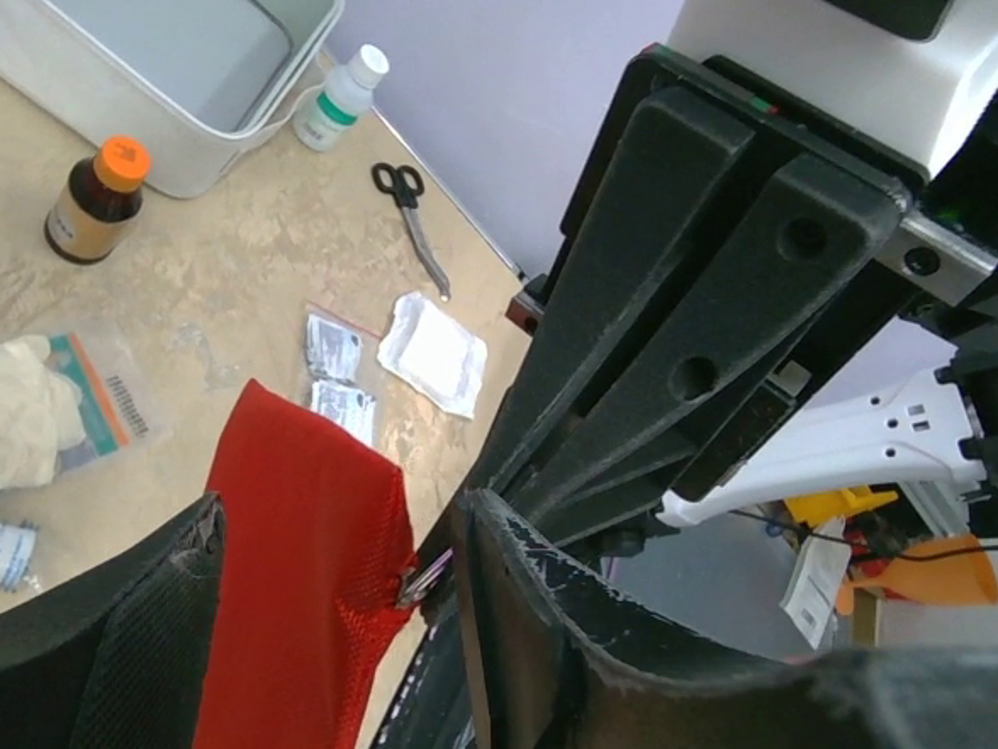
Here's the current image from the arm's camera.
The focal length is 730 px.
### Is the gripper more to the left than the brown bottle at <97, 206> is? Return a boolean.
False

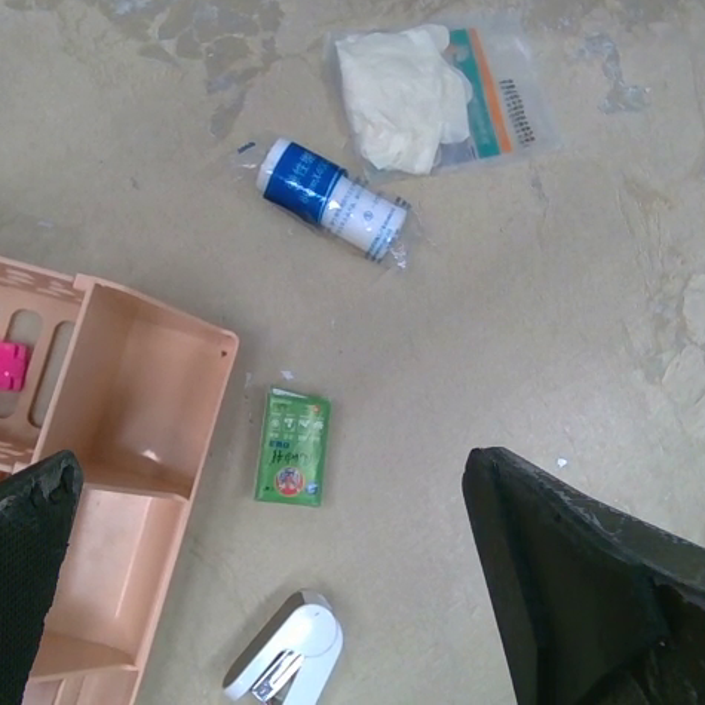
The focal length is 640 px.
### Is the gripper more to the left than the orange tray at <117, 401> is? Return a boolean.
False

